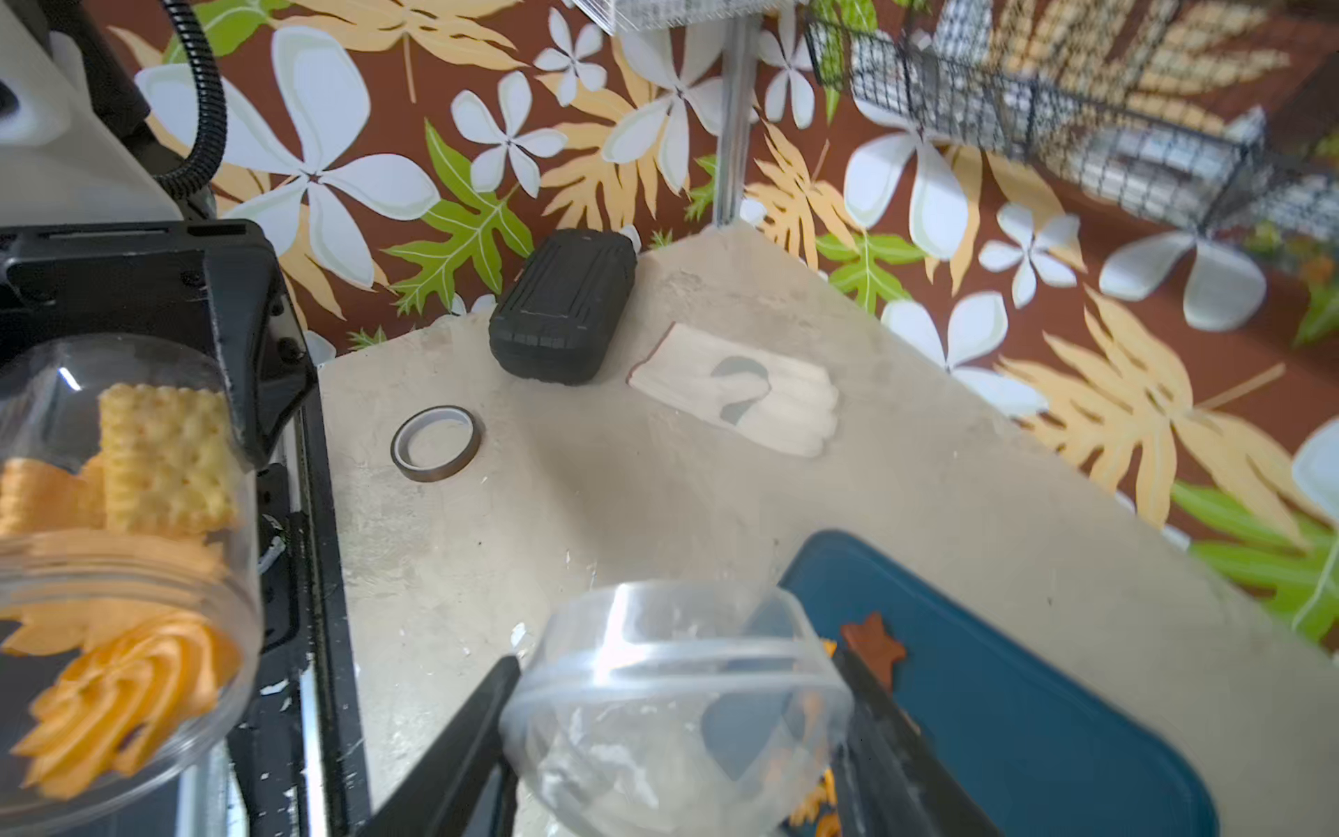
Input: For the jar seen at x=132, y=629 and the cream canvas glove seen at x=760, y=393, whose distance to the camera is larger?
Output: cream canvas glove
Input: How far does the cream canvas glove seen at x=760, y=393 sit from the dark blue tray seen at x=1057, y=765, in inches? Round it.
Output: 15
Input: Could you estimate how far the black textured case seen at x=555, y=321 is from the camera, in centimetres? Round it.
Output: 56
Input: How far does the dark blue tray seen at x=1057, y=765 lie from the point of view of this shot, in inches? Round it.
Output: 13
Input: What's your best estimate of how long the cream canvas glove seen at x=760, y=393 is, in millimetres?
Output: 239
